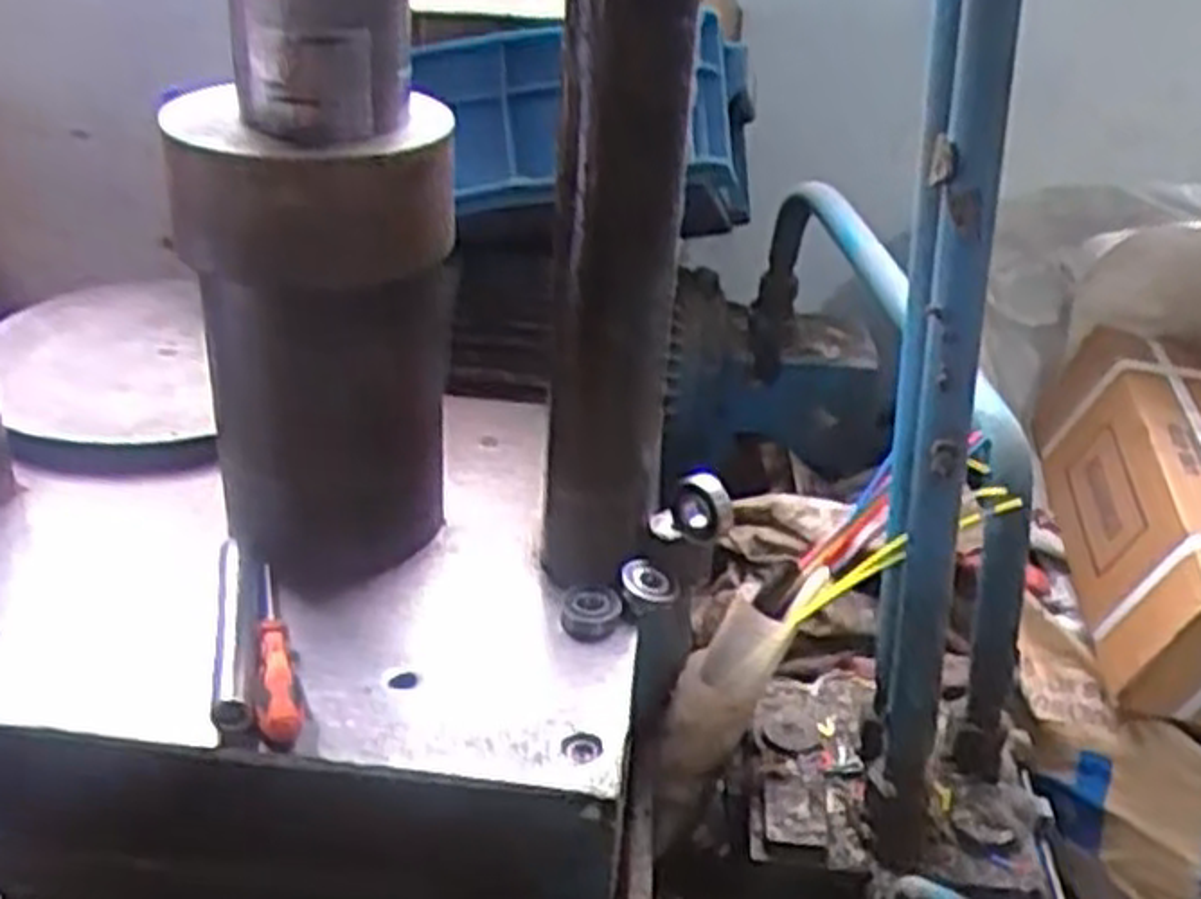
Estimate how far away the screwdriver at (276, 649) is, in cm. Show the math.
Edges: (269, 567), (268, 744)
Real size across the line of sight ~ 9.3 cm
Apparent size = sqrt((269 - 268)**2 + (744 - 567)**2) = 177 px
Focal length ~ 1230 px
Distance = focal length * real size / apparent size = 1230 * 9.3 / 177 = 64.6 cm
